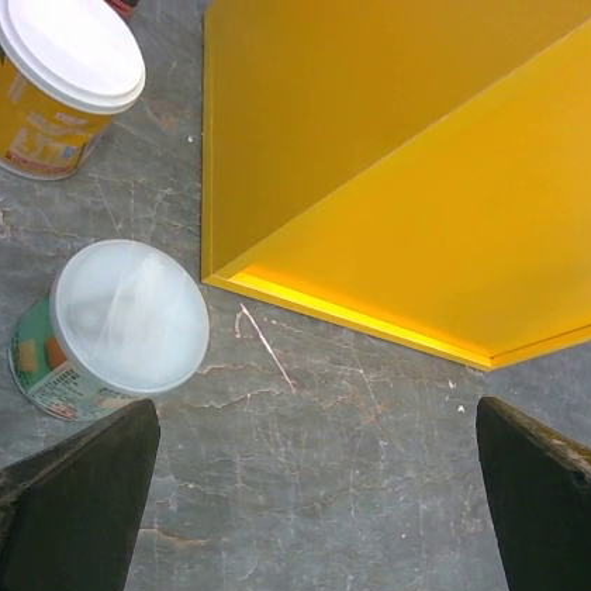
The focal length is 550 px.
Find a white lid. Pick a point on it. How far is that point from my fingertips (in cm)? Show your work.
Where the fingertips would meet: at (313, 407), depth: about 14.9 cm
White lid: at (75, 48), depth: about 24.2 cm
Forward = object depth - fingertip depth = 24.2 - 14.9 = 9.3 cm
Right of the fingertips: about -10.8 cm
Down from the fingertips: about -14.8 cm
Straight-line distance = sqrt(forward^2 + right^2 + down^2) = sqrt(9.3^2 + (-10.8)^2 + (-14.8)^2) = 20.5 cm
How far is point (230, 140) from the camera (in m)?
0.36
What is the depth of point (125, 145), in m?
0.34
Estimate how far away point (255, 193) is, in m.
0.32
